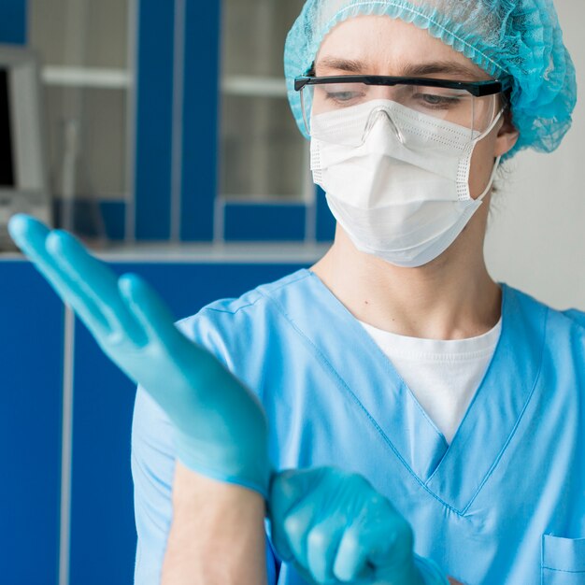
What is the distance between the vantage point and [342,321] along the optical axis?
1.22 meters

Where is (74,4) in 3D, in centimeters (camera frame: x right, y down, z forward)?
(-60, -79, 264)

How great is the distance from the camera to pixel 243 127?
9.27 feet

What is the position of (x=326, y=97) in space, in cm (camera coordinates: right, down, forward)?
(4, -24, 119)

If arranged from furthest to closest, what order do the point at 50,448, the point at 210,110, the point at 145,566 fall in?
the point at 210,110
the point at 50,448
the point at 145,566

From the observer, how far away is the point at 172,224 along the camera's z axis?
282cm

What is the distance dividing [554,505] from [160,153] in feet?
6.14

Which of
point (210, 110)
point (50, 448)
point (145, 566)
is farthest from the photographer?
point (210, 110)

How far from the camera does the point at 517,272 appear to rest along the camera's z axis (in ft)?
5.64

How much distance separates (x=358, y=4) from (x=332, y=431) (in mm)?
508

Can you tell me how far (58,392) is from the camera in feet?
7.64

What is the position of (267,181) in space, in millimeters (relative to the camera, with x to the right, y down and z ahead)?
(-74, -332, 2895)

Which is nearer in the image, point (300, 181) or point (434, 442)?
point (434, 442)

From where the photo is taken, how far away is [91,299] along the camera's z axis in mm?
688

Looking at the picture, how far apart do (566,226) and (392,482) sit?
2.35 ft

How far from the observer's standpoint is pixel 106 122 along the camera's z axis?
2.73 metres

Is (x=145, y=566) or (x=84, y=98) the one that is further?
(x=84, y=98)

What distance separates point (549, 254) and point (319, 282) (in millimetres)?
578

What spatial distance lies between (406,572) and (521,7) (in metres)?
0.74

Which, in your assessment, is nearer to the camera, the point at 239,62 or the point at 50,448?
the point at 50,448

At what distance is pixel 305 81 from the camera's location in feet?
3.95

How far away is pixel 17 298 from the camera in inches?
90.4

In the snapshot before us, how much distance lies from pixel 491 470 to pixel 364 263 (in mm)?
299
